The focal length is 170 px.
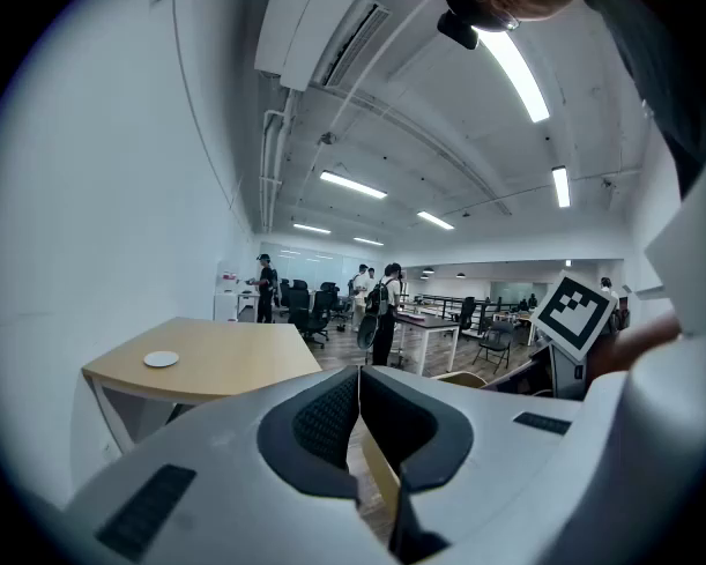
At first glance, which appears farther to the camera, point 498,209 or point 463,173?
point 498,209

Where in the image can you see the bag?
(379, 482)

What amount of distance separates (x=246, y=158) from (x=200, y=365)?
3.123 metres

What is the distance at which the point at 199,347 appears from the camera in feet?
2.216

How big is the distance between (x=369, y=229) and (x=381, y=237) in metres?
0.504

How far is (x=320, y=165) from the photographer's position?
3219 mm

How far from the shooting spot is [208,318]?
179.4 cm

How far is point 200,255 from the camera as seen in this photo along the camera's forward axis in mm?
1413

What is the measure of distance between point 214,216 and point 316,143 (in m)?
2.157

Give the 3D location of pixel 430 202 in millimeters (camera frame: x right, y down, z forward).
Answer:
(1999, -2066, 4049)

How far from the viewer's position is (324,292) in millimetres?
3151

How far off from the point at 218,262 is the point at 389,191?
150.93 inches

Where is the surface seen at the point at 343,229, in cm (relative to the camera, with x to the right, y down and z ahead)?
(-29.9, -172.0, 546.9)

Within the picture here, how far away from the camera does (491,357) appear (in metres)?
2.597

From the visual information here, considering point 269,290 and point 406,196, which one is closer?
point 269,290

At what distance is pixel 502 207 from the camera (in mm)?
3172

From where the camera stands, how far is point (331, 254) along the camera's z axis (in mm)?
5427

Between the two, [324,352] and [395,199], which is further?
[395,199]
